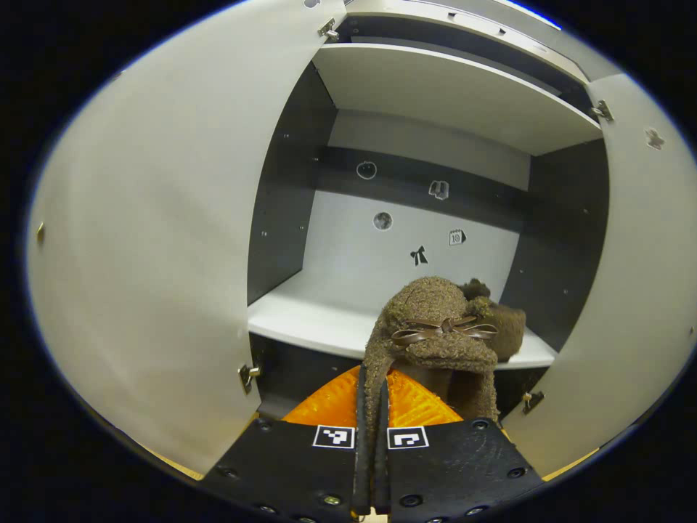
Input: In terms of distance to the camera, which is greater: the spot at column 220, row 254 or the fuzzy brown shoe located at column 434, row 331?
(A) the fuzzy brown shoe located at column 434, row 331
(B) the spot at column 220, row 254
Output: B
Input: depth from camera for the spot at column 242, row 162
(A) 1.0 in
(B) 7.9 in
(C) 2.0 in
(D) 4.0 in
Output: B
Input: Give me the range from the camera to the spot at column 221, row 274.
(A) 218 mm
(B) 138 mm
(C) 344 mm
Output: A
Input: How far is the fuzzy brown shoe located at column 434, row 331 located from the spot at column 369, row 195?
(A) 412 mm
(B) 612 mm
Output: A
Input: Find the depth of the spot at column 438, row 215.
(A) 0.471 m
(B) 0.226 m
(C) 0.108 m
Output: A
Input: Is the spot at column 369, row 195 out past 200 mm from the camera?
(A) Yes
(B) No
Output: A
